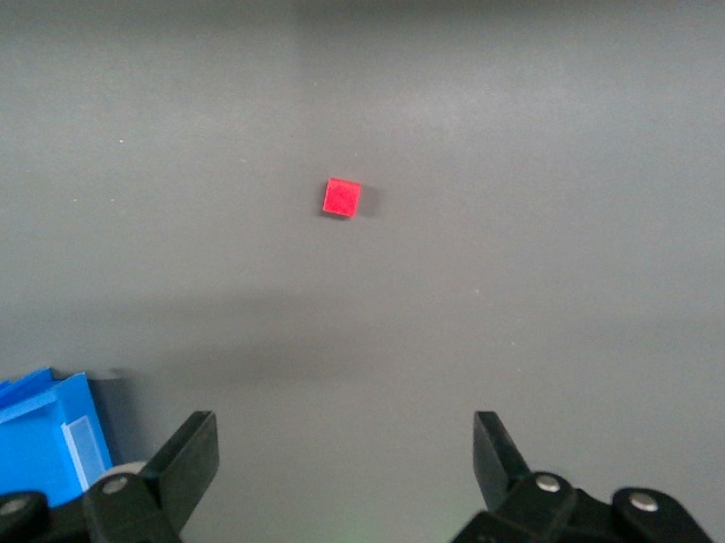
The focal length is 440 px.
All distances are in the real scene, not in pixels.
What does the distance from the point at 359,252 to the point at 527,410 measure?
1.009ft

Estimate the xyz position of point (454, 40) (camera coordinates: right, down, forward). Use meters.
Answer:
(0.098, -0.255, 0.476)

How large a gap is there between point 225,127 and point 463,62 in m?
0.276

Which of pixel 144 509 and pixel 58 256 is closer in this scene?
pixel 144 509

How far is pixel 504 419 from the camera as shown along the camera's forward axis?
58.3cm

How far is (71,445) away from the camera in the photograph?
1.665ft

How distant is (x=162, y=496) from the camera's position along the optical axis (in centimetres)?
11.5

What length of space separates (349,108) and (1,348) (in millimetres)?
540

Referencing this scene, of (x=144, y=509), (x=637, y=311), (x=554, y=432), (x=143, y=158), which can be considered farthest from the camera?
(x=554, y=432)

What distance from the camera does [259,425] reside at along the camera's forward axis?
0.587 m

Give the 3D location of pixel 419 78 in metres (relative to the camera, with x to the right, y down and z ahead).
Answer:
(0.060, -0.217, 0.485)

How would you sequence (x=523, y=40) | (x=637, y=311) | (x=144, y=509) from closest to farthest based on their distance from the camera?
(x=144, y=509)
(x=523, y=40)
(x=637, y=311)

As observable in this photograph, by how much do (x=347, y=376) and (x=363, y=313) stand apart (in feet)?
0.288

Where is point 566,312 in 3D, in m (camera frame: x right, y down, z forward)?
(0.253, 0.050, 0.548)

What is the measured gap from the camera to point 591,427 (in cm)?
58.6

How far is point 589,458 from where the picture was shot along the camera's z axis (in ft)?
1.960

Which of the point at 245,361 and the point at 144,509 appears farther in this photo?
the point at 245,361

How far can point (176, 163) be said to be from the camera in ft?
1.665

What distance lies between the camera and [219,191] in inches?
20.26

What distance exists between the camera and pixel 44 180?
0.514 m

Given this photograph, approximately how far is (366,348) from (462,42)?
37.5 cm

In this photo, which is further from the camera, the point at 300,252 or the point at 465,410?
the point at 465,410

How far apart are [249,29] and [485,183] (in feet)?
1.028
